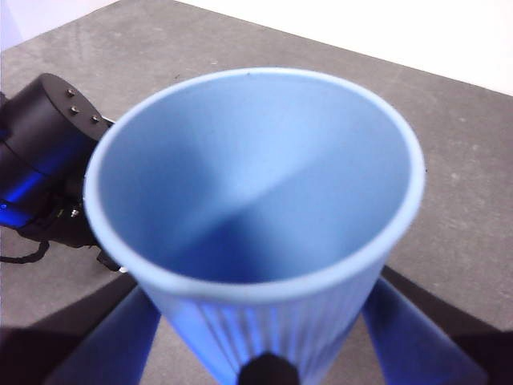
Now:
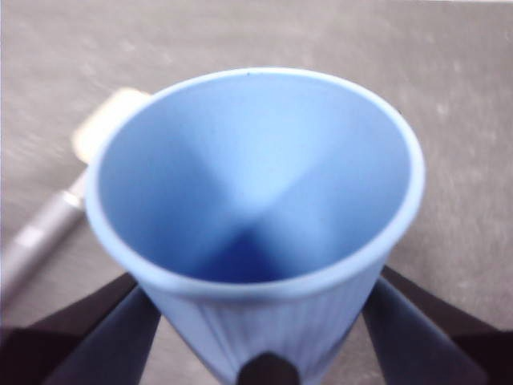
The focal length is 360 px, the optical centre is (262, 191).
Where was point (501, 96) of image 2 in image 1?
[498, 178]
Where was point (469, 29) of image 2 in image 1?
[494, 120]
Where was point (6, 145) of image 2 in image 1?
hidden
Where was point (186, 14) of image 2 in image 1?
[286, 55]
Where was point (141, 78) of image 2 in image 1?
hidden
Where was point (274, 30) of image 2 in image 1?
hidden
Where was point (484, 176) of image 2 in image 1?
[468, 227]
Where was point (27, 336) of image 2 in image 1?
on the gripper
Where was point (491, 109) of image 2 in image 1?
[488, 185]
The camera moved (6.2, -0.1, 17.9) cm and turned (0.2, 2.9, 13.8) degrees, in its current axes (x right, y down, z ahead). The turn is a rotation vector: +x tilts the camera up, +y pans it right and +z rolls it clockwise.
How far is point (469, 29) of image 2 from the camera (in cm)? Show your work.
Match in image 1: (494, 120)
Lens distortion: small
Without the rotation = (494, 120) rotated by (-0.2, -2.9, -13.8) degrees = (447, 74)
Disparity in y = 74 - 29 = 45 px
Pixels from centre = 74 - 191 = -117 px
Depth = (focal length * move down - pixels from centre * move ahead) / disparity = (360 * (-0.1) - (-117) * 17.9) / 45 = (-36 - (-2094.3)) / 45 = 2058.3 / 45 = 45.7 cm
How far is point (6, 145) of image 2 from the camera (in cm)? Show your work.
Match in image 1: hidden, so can't triangulate
Depth by eye: about 37.0 cm
